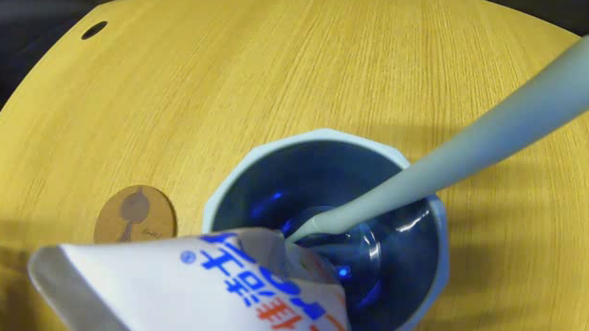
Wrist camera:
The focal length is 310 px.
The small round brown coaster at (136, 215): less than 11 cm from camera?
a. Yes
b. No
b. No
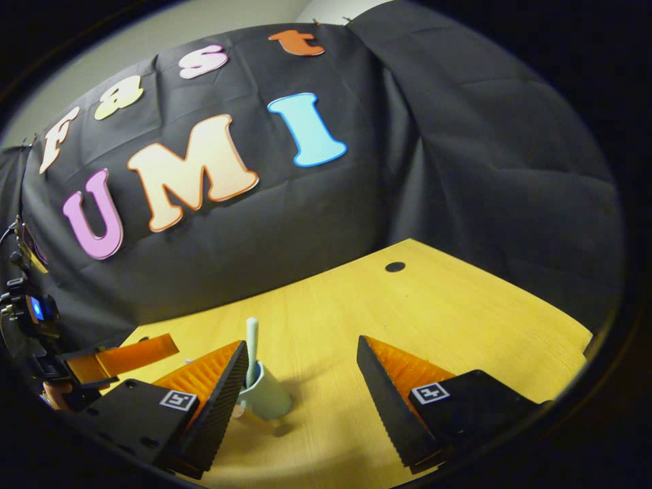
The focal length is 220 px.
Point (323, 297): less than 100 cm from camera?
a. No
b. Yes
b. Yes
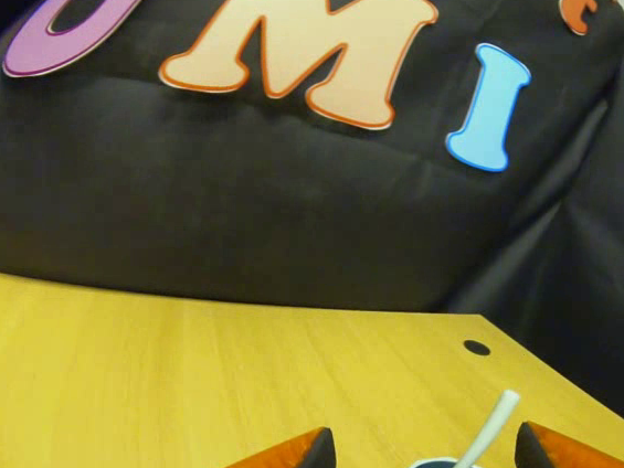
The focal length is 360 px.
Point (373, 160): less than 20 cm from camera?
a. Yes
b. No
b. No
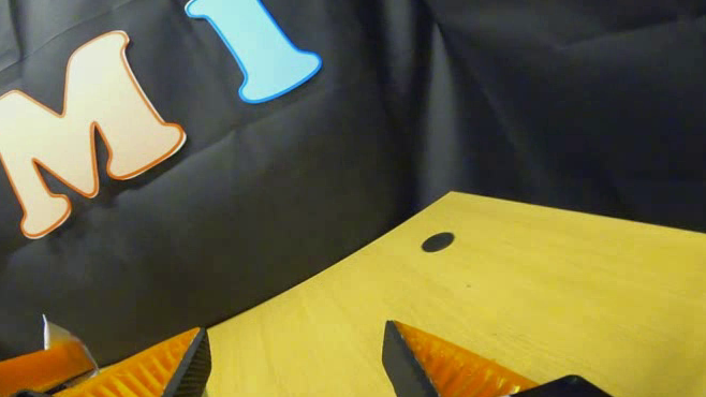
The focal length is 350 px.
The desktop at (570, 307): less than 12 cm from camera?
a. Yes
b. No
b. No
